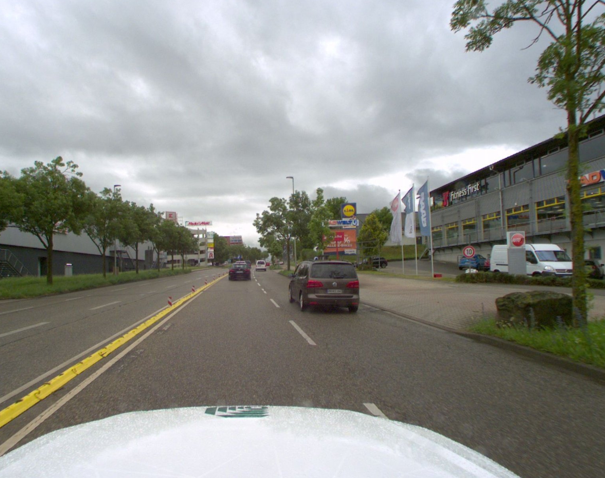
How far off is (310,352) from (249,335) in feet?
5.71

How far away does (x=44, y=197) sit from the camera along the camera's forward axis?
2443cm

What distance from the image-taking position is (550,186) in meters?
39.2

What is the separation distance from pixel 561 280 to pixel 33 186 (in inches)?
1205

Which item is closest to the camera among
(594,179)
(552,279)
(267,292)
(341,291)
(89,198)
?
(341,291)

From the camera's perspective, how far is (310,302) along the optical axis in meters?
11.1

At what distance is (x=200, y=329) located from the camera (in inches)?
326

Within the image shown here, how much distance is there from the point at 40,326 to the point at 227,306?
5.71 metres

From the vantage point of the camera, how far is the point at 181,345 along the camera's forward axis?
6.51 metres

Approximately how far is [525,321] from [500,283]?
13028 mm

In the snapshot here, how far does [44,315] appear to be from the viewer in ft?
35.9

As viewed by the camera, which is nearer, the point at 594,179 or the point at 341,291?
the point at 341,291

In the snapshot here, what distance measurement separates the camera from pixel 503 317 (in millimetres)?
8259

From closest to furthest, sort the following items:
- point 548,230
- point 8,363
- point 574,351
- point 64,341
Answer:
point 8,363 → point 574,351 → point 64,341 → point 548,230

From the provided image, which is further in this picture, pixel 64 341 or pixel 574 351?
pixel 64 341

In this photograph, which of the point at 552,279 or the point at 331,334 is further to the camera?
the point at 552,279

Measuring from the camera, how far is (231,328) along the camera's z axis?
8.43 m

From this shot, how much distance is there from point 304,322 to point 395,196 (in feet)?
87.1

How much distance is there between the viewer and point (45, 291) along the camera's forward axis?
820 inches

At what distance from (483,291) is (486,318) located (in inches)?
314

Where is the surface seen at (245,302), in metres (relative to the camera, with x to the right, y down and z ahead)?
(-2.24, 2.32, 14.07)

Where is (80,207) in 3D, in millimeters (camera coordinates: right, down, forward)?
(-15827, -2283, 24995)

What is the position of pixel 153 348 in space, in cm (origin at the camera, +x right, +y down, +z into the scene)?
(-265, 191, 634)
